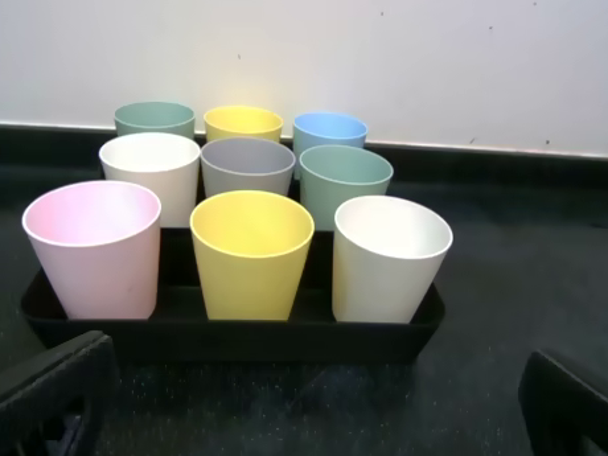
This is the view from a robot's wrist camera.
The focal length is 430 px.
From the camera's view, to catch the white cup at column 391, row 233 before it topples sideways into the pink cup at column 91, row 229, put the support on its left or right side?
left
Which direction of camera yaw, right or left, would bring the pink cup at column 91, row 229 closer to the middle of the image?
left
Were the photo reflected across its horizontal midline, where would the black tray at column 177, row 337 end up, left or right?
left
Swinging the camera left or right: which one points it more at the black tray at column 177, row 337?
left
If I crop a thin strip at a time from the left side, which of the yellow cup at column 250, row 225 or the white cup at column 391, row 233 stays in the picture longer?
the white cup
